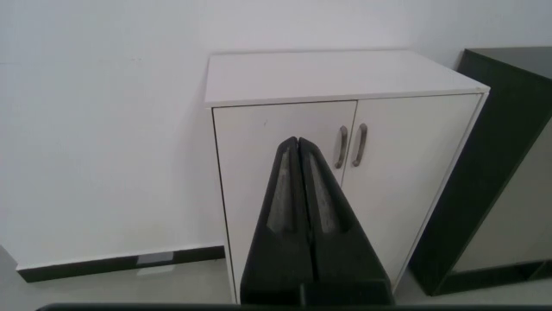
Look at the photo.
**Give me the range from the camera to the cabinet seen at (246, 155). Answer in inches.**
Approx. 20.8 in.

**What's the distance from my viewpoint to point (103, 139)? Answer in inches.**
Approx. 29.6 in.

**From the camera, how far is point (548, 143)? Answer in inches.**
Approx. 24.9 in.

